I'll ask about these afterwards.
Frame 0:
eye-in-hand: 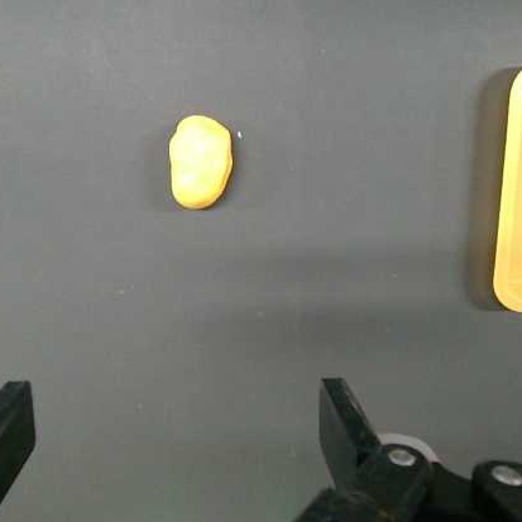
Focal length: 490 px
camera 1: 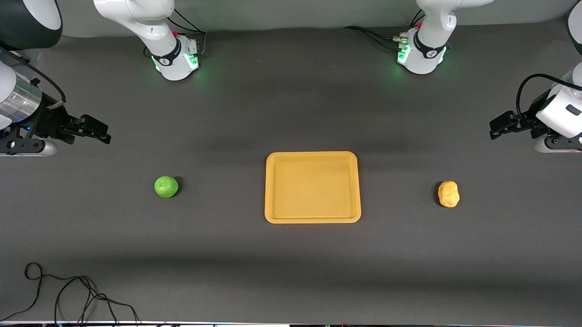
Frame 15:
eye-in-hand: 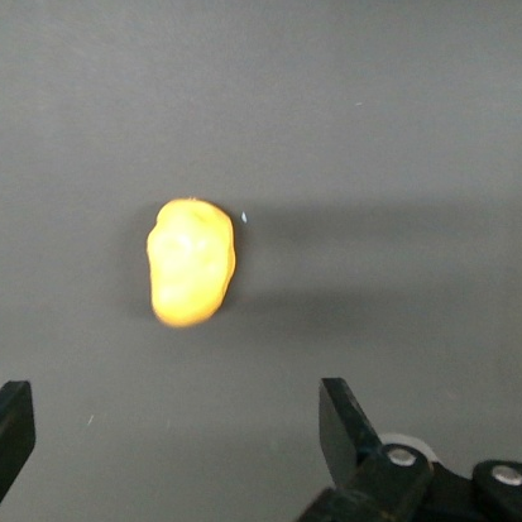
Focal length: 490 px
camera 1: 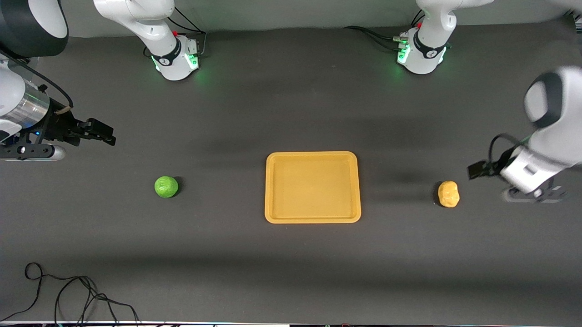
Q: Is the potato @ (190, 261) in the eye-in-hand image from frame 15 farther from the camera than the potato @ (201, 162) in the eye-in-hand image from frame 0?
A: Nope.
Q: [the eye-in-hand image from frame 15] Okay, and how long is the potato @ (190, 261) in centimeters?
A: 8.9 cm.
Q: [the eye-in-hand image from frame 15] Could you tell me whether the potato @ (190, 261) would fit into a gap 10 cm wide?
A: Yep.
